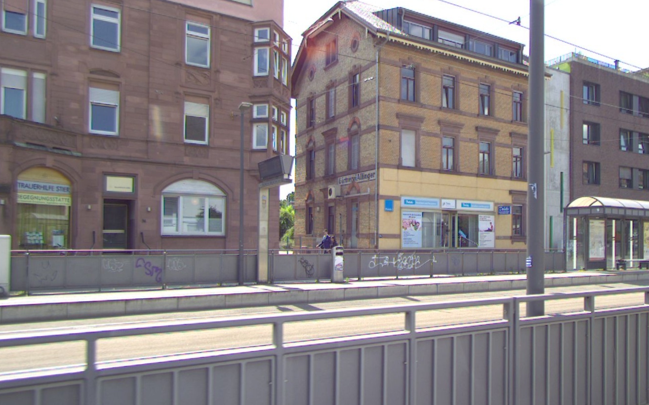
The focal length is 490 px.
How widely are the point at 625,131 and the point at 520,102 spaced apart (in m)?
42.6

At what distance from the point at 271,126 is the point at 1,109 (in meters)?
10.7

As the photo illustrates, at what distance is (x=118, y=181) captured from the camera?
21.4 metres

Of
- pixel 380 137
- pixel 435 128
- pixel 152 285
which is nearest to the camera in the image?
pixel 152 285

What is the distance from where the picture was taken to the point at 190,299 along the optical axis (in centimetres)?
1039

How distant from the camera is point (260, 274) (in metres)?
12.9

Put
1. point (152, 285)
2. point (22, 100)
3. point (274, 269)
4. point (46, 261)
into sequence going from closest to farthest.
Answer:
point (152, 285) → point (46, 261) → point (274, 269) → point (22, 100)

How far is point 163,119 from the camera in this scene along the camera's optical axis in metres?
22.2

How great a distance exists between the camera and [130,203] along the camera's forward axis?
22801 millimetres

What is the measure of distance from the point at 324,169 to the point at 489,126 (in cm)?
1114

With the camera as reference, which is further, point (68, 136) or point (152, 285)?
point (68, 136)

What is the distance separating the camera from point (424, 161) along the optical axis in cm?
2855

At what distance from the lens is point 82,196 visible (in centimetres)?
2077

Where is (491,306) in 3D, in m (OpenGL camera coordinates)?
(3.46, -2.07, -9.73)

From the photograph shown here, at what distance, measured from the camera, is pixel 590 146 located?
116 feet

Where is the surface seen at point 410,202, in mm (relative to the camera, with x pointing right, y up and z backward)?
(4987, -42, -27853)

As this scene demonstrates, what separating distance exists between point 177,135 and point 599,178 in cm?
3087

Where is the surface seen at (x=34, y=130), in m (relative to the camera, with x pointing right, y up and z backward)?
(-11.17, 2.64, -20.17)

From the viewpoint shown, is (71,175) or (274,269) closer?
(274,269)

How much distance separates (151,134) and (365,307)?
15.6 meters

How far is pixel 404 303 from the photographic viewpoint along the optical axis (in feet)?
32.8

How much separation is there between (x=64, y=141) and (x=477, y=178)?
73.3ft

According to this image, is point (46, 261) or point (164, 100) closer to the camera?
point (46, 261)
